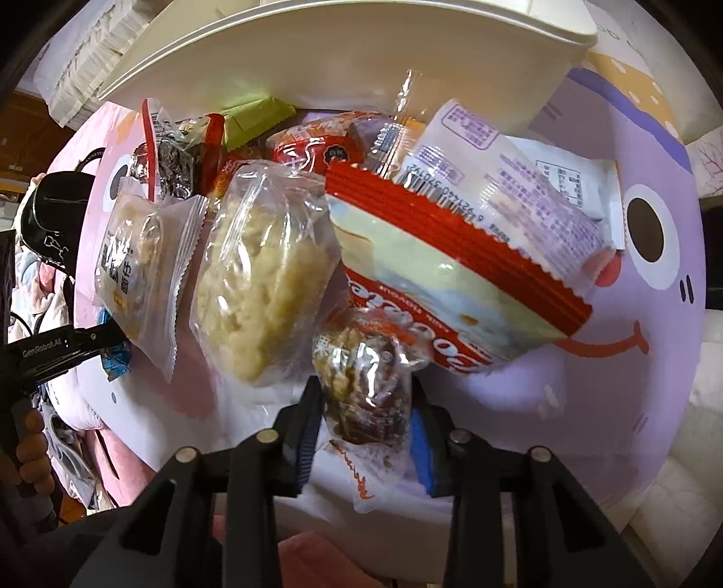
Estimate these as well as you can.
1. At which pixel can you see a green wrapper, and how far away, in inches?
(255, 120), 5 in
2. Point to the red-edged cream packet.
(457, 281)
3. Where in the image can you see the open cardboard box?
I'd need a view that shows the open cardboard box, and this one doesn't.
4. For this image, determine the depth of the point at (517, 155). In inches, please. Roughly is fine. Tell me briefly.
About 3 in from the camera.
